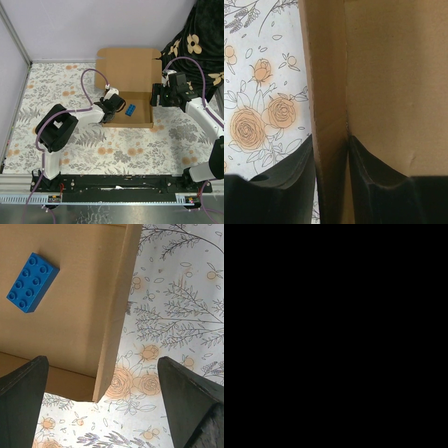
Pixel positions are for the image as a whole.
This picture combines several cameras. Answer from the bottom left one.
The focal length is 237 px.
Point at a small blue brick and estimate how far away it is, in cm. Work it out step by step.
Position in the image: (32, 281)
Endpoints: (17, 307), (47, 260)
Size in the image = √((47 - 17)² + (307 - 260)²) = 56 px
Actual size ≈ 6.4 cm
Depth = focal length · actual size / size in the image = 237 · 6.4 / 56 = 27.1 cm
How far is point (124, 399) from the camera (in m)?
0.294
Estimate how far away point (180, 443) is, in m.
0.108
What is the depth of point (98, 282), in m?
0.276
